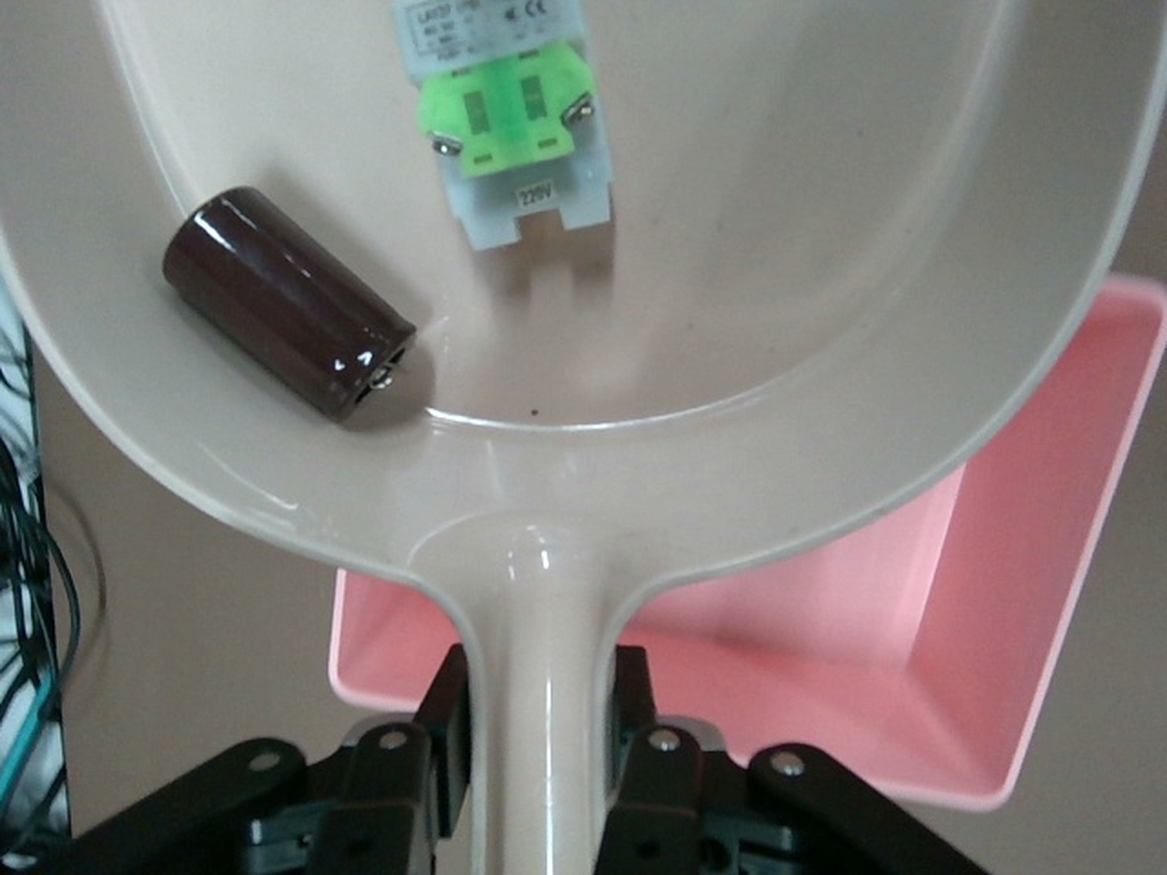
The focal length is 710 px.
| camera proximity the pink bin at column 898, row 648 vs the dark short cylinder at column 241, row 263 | The dark short cylinder. |
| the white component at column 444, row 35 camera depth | 155 mm. |
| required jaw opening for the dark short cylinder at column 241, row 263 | 29 mm. |
